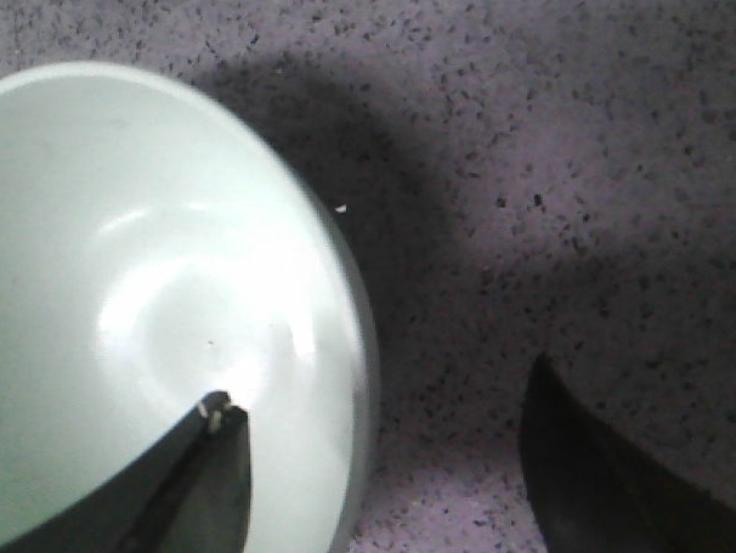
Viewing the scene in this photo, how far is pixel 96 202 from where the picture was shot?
17.1 cm

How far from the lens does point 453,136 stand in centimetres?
15.7

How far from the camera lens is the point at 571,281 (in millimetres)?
149

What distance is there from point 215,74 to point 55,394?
108 millimetres

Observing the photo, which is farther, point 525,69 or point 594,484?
point 525,69

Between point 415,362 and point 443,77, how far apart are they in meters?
0.08

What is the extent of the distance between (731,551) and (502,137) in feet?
0.36

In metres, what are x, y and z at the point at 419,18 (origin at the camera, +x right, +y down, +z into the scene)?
(0.014, -0.069, 0.160)

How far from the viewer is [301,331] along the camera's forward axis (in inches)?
6.70

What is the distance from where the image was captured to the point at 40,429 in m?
0.18

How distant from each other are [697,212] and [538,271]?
38 mm

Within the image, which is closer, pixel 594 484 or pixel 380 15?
pixel 594 484

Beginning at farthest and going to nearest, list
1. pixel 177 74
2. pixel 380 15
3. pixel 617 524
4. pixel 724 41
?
pixel 177 74
pixel 380 15
pixel 724 41
pixel 617 524

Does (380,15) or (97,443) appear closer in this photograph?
(380,15)

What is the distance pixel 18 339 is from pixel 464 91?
14.7 cm

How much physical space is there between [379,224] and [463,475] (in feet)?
0.23

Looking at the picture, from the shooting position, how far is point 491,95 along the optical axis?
0.15 meters

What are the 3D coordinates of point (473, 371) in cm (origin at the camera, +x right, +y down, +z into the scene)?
(2.8, 2.5, 15.7)

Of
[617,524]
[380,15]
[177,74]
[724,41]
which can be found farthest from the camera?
[177,74]

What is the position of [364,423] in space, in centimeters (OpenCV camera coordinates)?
(-0.1, 2.6, 10.7)

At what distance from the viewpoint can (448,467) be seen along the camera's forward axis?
160 mm

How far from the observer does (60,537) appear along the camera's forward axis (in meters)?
0.07

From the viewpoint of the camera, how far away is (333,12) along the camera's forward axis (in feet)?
0.55
